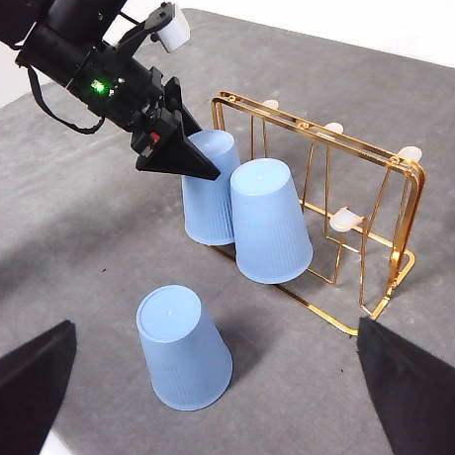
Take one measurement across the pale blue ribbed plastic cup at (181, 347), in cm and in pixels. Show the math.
Actual size: about 7.2 cm
Edges: (144, 357), (221, 337)
Apparent size = sqrt((221 - 144)^2 + (357 - 337)^2) = 80 px
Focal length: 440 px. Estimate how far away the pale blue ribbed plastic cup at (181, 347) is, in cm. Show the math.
Distance from the camera = focal length * actual size / apparent size = 440 * 7.2 / 80 = 39.6 cm
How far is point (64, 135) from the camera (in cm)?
76.7
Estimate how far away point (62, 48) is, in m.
0.358
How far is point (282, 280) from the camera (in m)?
0.456
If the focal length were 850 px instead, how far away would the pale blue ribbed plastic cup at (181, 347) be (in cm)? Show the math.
Distance from the camera = focal length * actual size / apparent size = 850 * 7.2 / 80 = 76.5 cm
